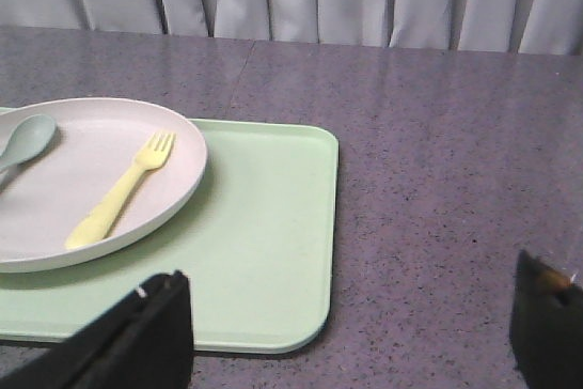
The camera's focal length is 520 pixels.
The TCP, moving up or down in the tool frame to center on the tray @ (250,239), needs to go 127 millimetres down.
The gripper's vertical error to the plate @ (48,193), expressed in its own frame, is 106 millimetres down.
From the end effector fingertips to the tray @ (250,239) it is 298 millimetres.
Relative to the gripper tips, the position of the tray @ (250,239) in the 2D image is higher.
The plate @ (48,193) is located 401 millimetres from the end effector's fingertips.
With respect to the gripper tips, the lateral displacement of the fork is 176 millimetres to the left.
